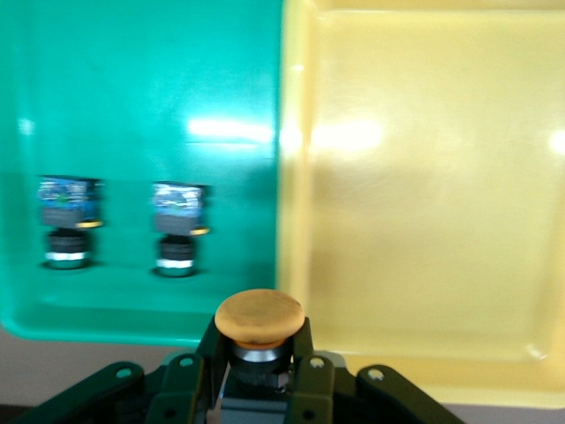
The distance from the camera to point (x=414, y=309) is 11.7 inches.
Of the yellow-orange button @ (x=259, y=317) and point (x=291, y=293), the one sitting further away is point (x=291, y=293).
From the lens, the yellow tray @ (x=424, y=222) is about 11.1 inches away.
